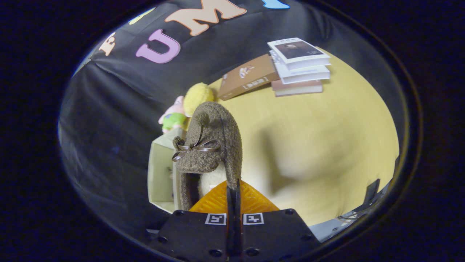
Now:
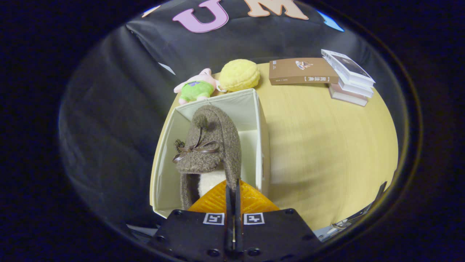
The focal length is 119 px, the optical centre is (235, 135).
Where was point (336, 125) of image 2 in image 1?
[278, 125]
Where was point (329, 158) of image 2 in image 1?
[267, 160]
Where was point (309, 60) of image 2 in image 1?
[253, 62]
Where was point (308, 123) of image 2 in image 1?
[248, 130]
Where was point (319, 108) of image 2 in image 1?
[261, 113]
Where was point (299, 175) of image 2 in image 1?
hidden
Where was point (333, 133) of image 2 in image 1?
[273, 135]
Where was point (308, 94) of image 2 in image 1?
[253, 100]
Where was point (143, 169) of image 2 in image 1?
hidden
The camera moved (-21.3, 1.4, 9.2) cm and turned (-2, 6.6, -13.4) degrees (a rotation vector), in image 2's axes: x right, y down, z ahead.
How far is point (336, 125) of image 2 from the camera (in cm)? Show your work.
Match in image 1: (278, 125)
Lens distortion: too large to triangulate
Depth by eye ≈ 26.5 cm
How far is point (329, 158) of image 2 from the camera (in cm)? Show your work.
Match in image 1: (267, 160)
Lens distortion: too large to triangulate
Depth by eye ≈ 23.6 cm
